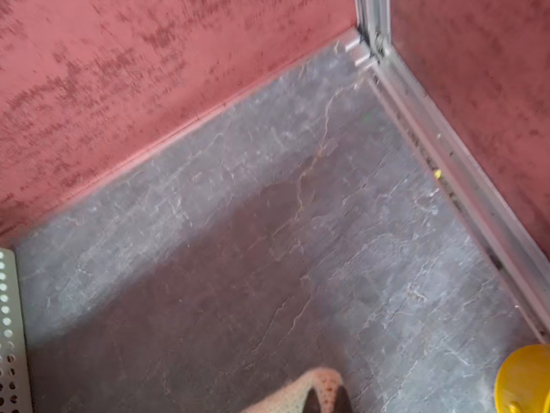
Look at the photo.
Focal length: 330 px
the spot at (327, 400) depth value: 8.5 centimetres
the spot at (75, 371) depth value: 43.8 centimetres
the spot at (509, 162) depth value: 31.2 centimetres
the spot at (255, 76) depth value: 47.7 centimetres
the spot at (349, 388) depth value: 32.1 centimetres
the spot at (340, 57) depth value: 45.4 centimetres
